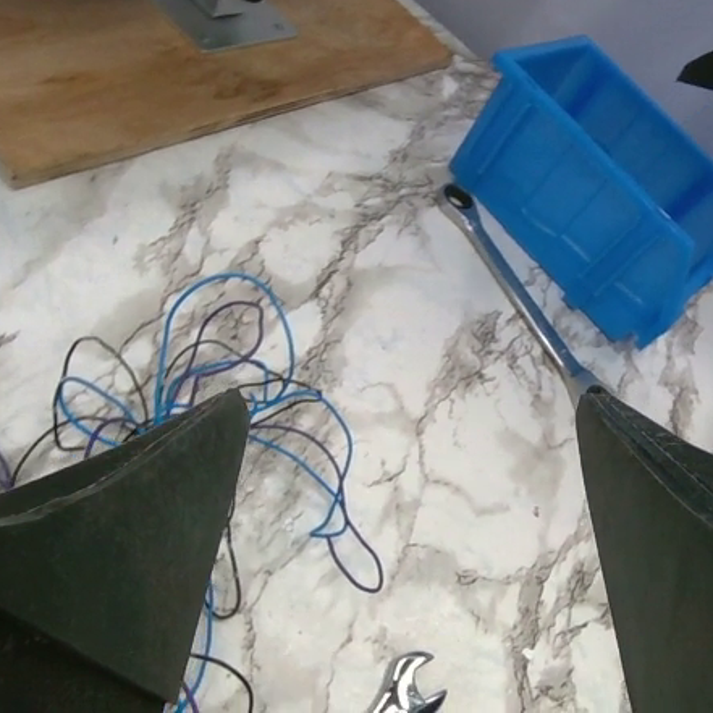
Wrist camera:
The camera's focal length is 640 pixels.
the blue bin est. width: 23.2 centimetres
camera range to the wooden board: 39.3 centimetres
